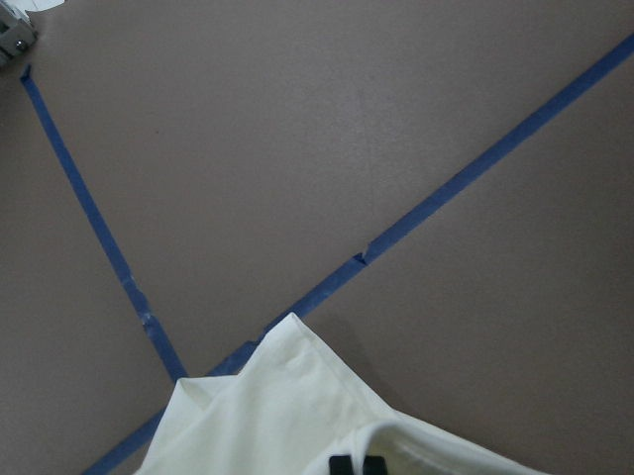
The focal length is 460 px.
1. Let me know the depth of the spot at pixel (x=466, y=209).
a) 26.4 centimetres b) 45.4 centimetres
a
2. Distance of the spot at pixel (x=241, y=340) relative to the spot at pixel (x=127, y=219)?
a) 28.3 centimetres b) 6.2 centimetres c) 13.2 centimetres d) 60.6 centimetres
c
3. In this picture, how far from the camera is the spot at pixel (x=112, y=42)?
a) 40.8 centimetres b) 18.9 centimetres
a
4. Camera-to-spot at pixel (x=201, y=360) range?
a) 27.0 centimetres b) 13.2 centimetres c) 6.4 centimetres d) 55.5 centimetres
a
